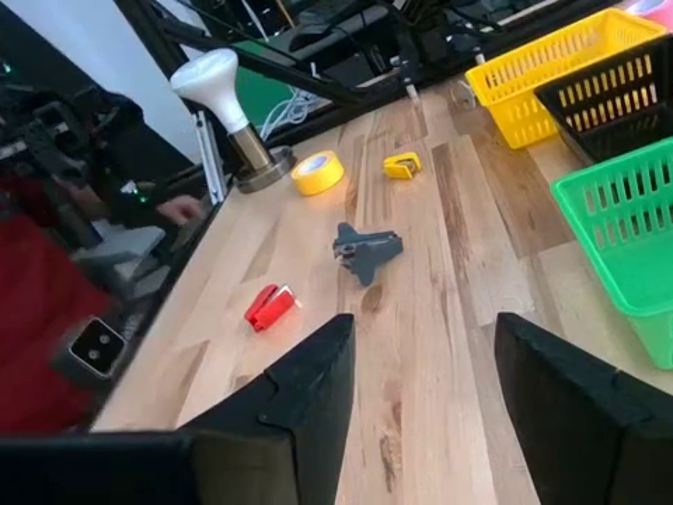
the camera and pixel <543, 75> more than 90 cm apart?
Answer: no
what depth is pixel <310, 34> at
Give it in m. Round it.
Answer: 1.13 m
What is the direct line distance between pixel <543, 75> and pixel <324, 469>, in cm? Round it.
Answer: 49 cm
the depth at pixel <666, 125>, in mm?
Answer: 326 mm
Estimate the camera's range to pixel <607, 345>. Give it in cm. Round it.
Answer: 22 cm
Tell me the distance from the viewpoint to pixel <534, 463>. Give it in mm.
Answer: 81 mm
